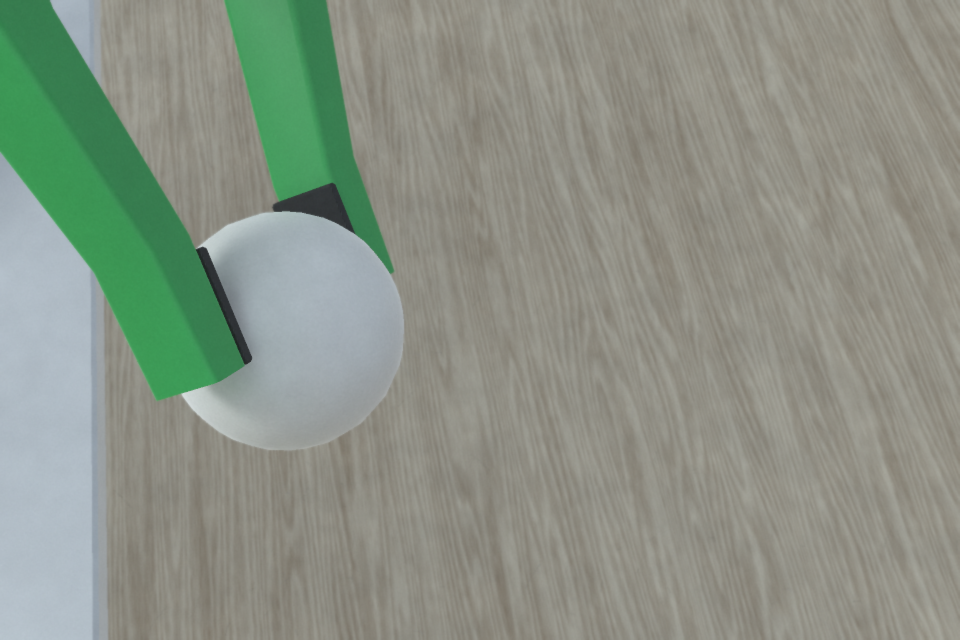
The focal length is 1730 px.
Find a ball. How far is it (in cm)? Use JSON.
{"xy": [302, 331], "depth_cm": 29.1}
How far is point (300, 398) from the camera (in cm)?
29.4
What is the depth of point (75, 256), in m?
0.74
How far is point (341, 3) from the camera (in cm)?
229.9
